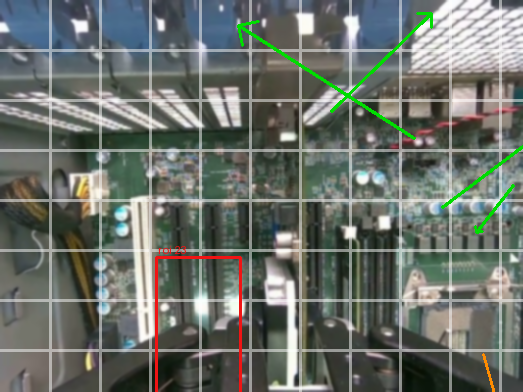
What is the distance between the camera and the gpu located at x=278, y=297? 0.128m
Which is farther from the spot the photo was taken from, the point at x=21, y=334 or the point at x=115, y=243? the point at x=115, y=243
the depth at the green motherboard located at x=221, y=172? 0.197m
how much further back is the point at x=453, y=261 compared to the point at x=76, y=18 0.126m
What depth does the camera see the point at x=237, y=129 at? 0.193m
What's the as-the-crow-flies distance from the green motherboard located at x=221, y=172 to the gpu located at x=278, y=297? 0.094m
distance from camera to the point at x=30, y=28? 0.073m
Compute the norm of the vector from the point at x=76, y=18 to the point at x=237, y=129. 0.117m
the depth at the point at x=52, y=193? 0.173m
